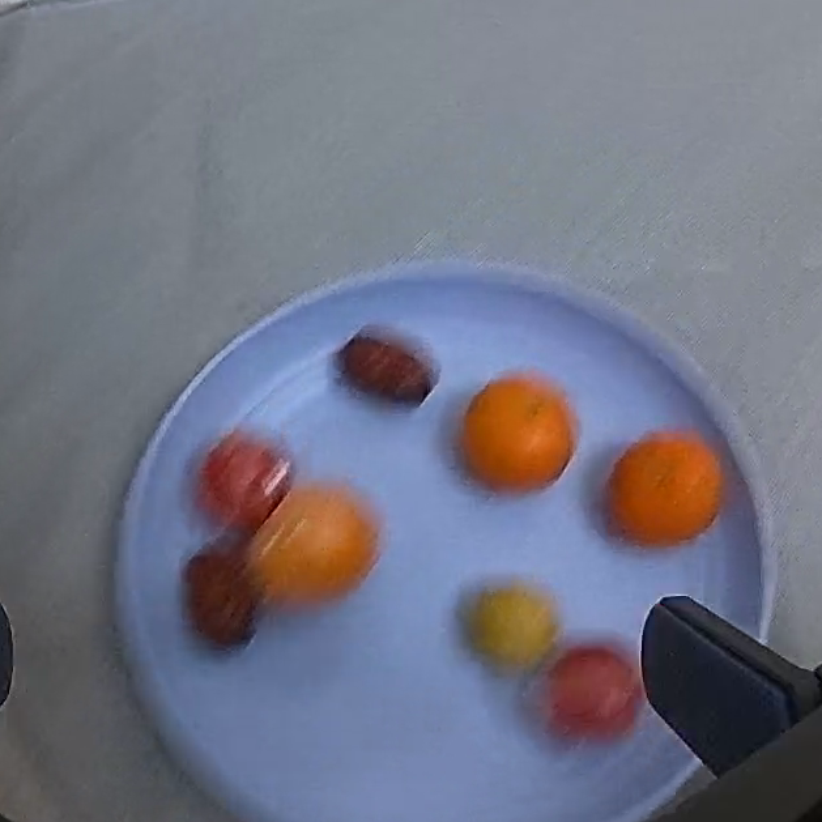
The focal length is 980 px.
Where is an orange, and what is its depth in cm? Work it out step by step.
Position in the image: (518, 430)
Opposite edges: (518, 374), (518, 492)
Size in pixels = 492 - 374 = 118 px
True size: about 3.7 cm
Depth = focal length * true size / size in pixels = 980 * 3.7 / 118 = 30.7 cm
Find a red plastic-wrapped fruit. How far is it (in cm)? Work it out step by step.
Position in the image: (242, 477)
Opposite edges: (215, 519), (267, 440)
Size in pixels = sqrt((267 - 215)^2 + (519 - 440)^2) = 95 px
True size: about 2.9 cm
Depth = focal length * true size / size in pixels = 980 * 2.9 / 95 = 29.9 cm
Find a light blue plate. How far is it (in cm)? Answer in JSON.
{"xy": [358, 737], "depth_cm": 27.5}
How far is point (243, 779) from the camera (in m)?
0.258
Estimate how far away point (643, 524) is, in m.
0.286
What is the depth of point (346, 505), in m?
0.285
